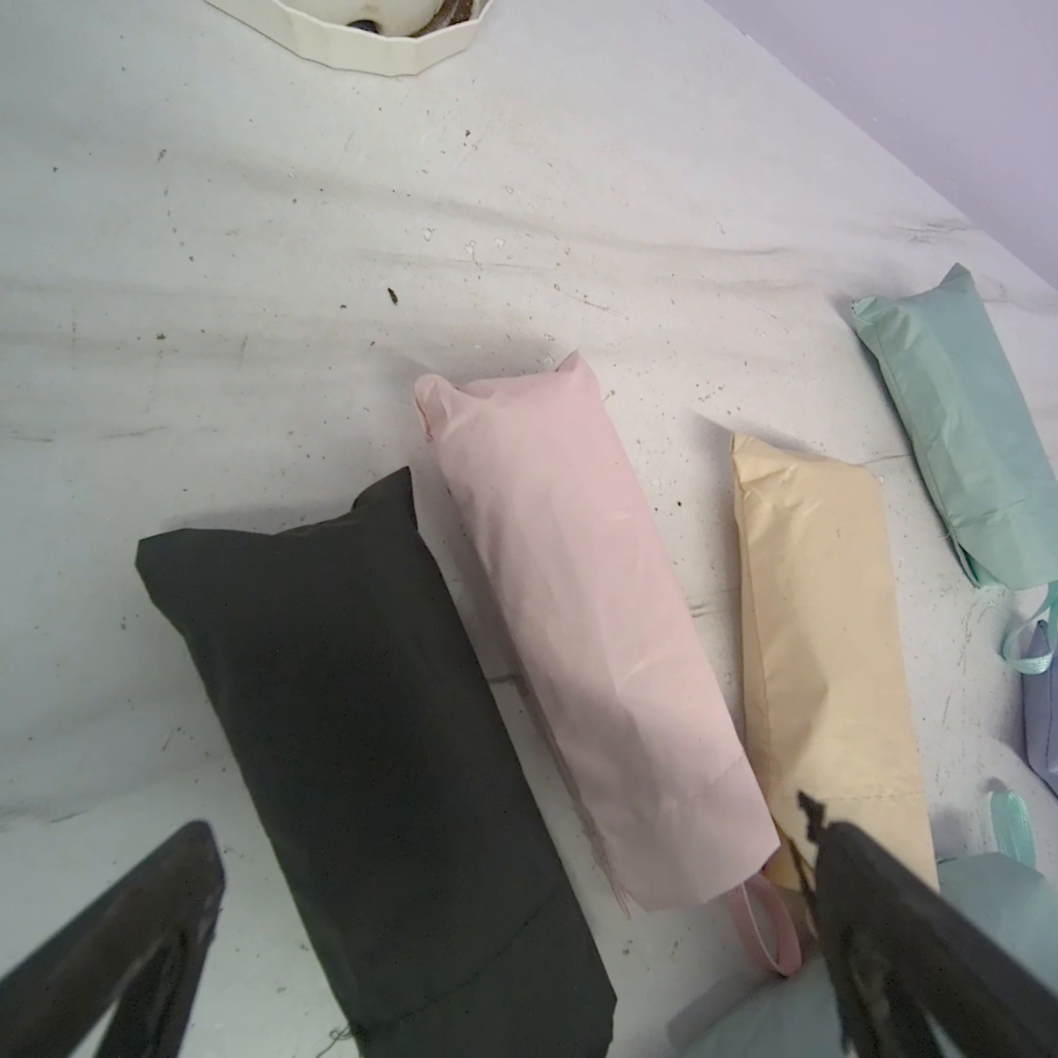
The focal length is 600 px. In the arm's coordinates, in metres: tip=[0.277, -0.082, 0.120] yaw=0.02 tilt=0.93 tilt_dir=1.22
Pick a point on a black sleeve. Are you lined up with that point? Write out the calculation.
Black sleeve: pixel (370, 733)
Spot straight below the gripper: (411, 824)
Offset right in the image ≈ -0.013 m
Offset up in the image ≈ 0.020 m
Image right, in the arm's axes = (cos(yaw), sin(yaw)) = (cos(0.02), sin(0.02)) = (1.000, 0.020)
Image up, in the arm's axes = (-sin(yaw), cos(yaw)) = (-0.020, 1.000)
Move = offset right × image right + offset up × image up = -0.013 × (1.000, 0.020) + 0.020 × (-0.020, 1.000) = (-0.013, 0.020) m
Target = tip + move = (0.277, -0.082) + (-0.013, 0.020) = (0.264, -0.062) m
Distance to move = √((-0.013)² + 0.020²) = 0.024 m
Lined up (within 0.02 m)? 0.024 ≥ 0.02, so no
